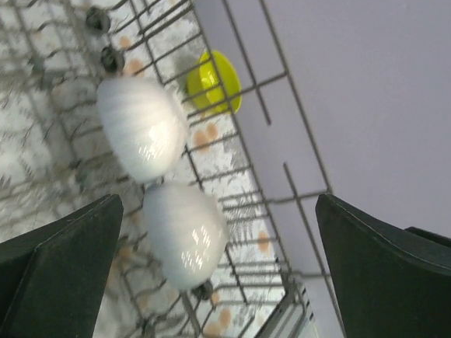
The bowl located at (206, 92) sideways from the fingers: how far?

Approximately 2.7 centimeters to the left.

How far in front of the tool tip does the bowl located at (206, 92) sit along the gripper's axis, ignoring sideways offset?

31.6 centimeters forward.

